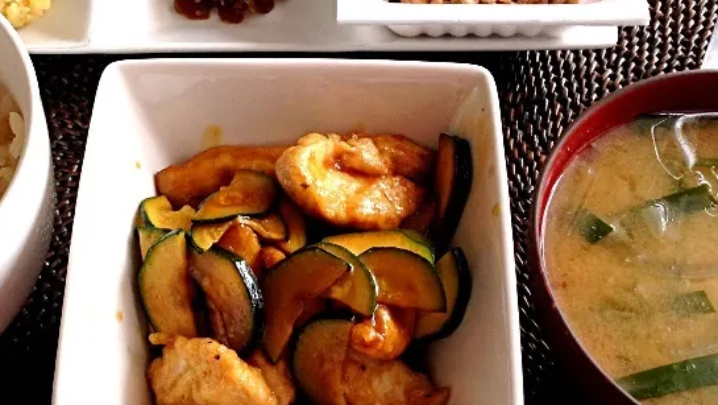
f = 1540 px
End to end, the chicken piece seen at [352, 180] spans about 0.044m.
